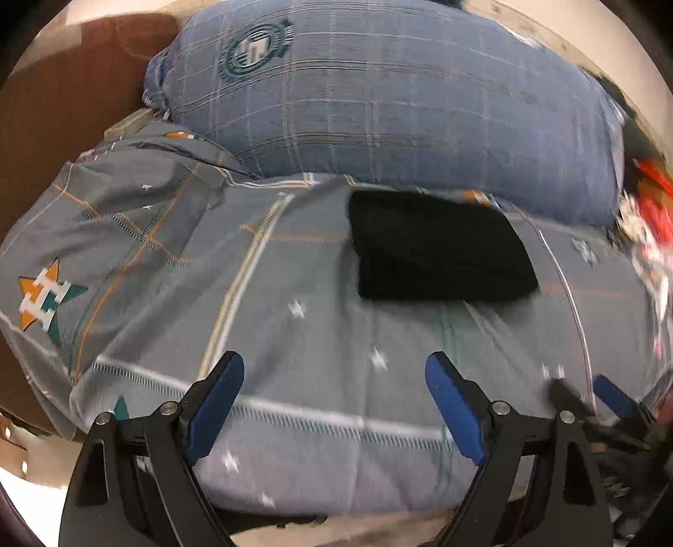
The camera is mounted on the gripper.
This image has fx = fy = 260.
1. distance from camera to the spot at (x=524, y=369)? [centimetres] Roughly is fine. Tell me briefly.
The spot at (x=524, y=369) lies at roughly 21 centimeters from the camera.
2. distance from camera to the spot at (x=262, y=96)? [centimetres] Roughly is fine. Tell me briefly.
The spot at (x=262, y=96) lies at roughly 40 centimeters from the camera.
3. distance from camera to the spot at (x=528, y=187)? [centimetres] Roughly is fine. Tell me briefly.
The spot at (x=528, y=187) lies at roughly 45 centimeters from the camera.
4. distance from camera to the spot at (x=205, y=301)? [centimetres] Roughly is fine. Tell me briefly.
The spot at (x=205, y=301) lies at roughly 27 centimeters from the camera.
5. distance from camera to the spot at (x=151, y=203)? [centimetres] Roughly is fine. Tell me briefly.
The spot at (x=151, y=203) lies at roughly 29 centimeters from the camera.
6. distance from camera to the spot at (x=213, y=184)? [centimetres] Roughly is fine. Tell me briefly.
The spot at (x=213, y=184) lies at roughly 40 centimeters from the camera.
